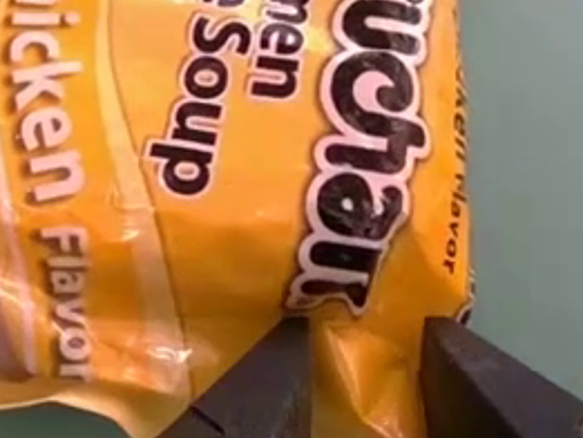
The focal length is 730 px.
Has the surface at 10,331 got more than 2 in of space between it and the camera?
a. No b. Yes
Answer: b
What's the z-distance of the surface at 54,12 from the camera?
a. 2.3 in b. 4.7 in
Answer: b
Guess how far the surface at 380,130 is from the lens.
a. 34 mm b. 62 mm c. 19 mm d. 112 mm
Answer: d
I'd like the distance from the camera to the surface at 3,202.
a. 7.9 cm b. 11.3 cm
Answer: b
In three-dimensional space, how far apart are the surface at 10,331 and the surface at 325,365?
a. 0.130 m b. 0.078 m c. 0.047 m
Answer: c
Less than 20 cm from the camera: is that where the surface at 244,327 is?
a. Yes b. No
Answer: a
